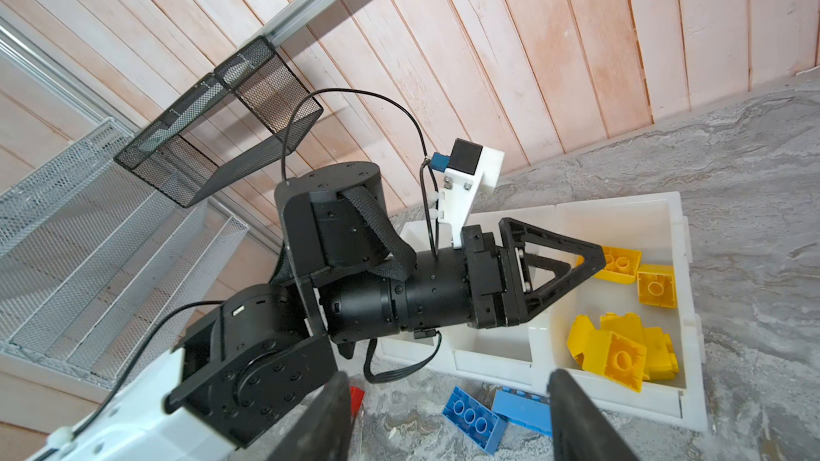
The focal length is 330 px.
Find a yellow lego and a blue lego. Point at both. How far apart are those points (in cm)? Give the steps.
Yellow lego: at (656, 277), depth: about 33.4 cm
Blue lego: at (483, 426), depth: about 34.5 cm
Offset in the image plane: about 22.7 cm
Depth offset = 34.5 - 33.4 = 1.1 cm
Distance = sqrt(offset in the image plane^2 + depth offset^2) = sqrt(22.7^2 + 1.1^2) = 22.7 cm
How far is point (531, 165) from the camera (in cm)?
61.9
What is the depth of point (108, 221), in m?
0.648
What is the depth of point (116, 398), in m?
0.194
